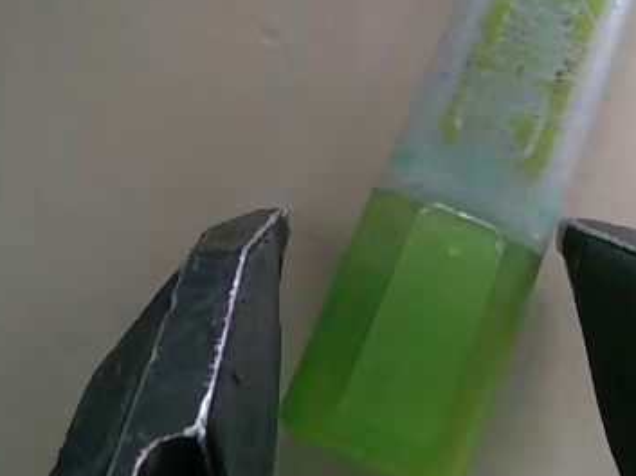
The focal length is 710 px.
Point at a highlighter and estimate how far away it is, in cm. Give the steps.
Location: (499, 145)
Opposite edges: (421, 102), (574, 166)
Span in the image = √((574 − 421)² + (166 − 102)²) = 166 px
Physical span ≈ 2.3 cm
Distance from the camera = focal length × physical span / span in the image = 710 × 2.3 / 166 = 9.8 cm
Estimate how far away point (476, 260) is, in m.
0.091
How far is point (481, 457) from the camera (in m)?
0.096
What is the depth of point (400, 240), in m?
0.092
